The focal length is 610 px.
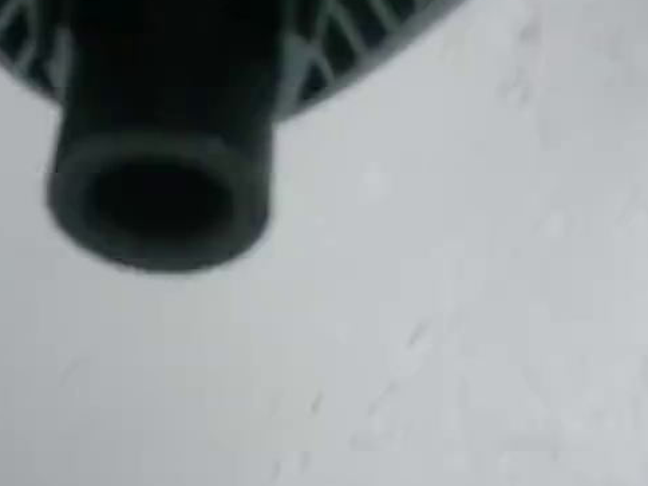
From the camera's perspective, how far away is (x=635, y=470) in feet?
0.898

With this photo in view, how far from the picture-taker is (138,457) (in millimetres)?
266

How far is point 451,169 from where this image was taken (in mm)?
283

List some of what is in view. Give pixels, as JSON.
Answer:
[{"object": "black cylindrical sleeve", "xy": [168, 123]}]

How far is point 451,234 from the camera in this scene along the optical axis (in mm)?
281

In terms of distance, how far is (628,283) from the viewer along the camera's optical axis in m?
0.281

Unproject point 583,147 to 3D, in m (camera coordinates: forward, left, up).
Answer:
(0.286, -0.121, 0.045)

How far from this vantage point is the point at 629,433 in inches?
10.83

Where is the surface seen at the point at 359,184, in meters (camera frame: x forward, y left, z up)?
(0.281, -0.016, 0.027)

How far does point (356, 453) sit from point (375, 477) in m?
0.013

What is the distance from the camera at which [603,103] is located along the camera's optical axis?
288 mm

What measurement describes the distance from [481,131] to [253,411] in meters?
0.164

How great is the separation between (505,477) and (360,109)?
0.572ft

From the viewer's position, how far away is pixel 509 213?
283mm

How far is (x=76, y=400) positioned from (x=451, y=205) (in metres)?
0.188
